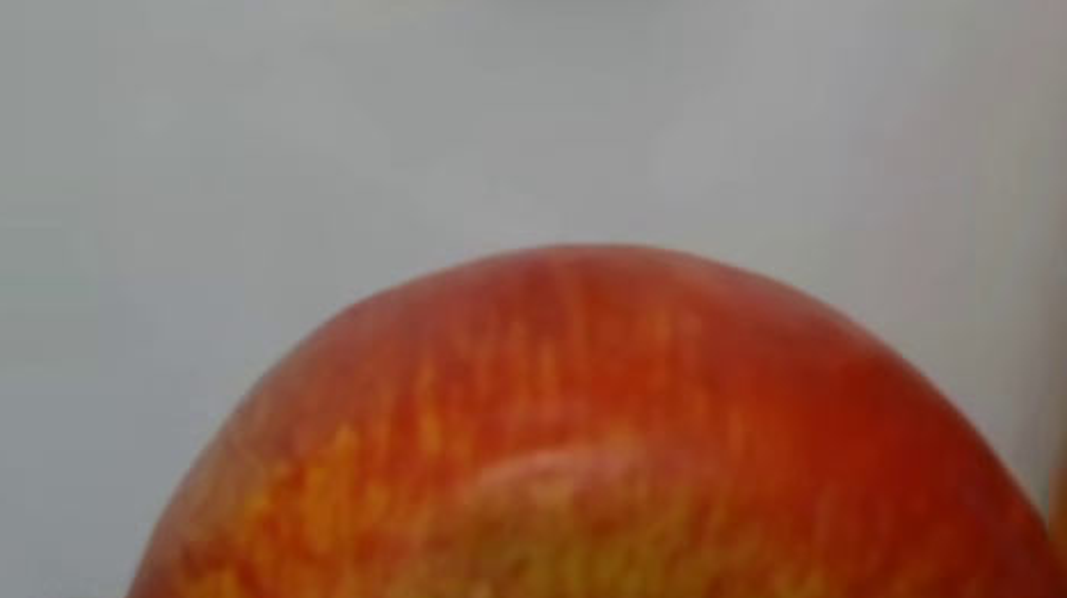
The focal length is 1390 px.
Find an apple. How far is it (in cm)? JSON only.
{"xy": [590, 537], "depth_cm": 8.6}
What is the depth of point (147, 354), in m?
0.252
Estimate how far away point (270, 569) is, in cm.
8.8
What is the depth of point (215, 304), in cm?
25.0
